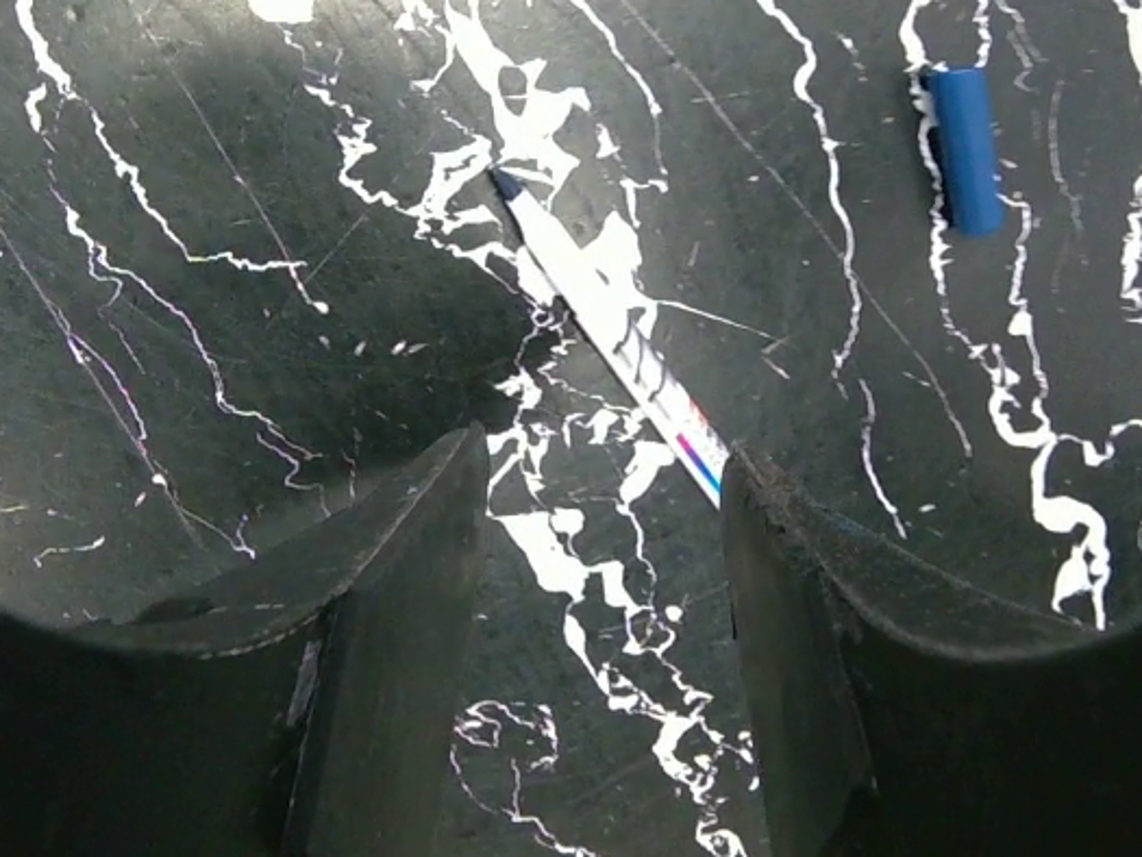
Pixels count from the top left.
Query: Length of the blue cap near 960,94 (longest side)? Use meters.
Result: 0.041
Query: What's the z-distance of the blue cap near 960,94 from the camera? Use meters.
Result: 0.194
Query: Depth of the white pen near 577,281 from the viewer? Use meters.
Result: 0.186
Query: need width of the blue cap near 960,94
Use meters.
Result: 0.012
